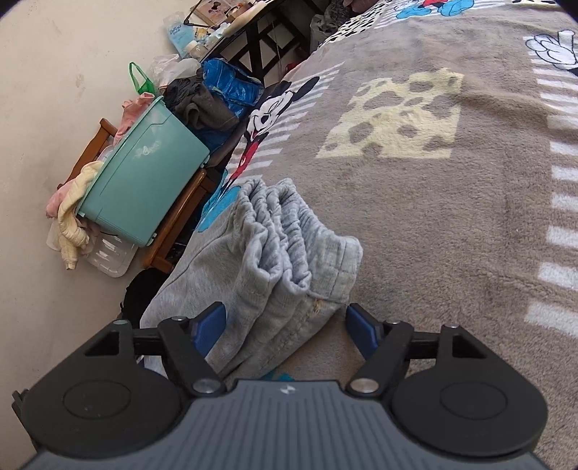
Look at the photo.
Seen from the camera, point (169,268) lies at a depth of 0.939m.
Point (278,255) appears at a camera distance of 0.140m.
From where the picture was taken, point (449,412) is about 0.042m away.
From the lens, point (93,350) is about 0.064m away.
Point (158,389) is at a depth of 0.051m.
The estimated depth of point (337,155) from the camera is 0.252m.
